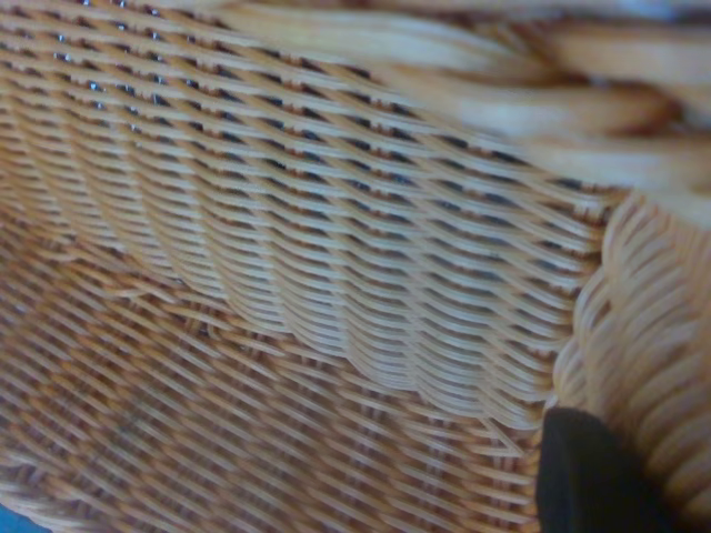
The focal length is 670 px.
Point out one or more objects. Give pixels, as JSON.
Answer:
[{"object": "tan weave", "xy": [334, 255]}]

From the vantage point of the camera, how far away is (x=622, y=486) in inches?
3.75

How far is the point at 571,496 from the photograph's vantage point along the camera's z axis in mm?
97
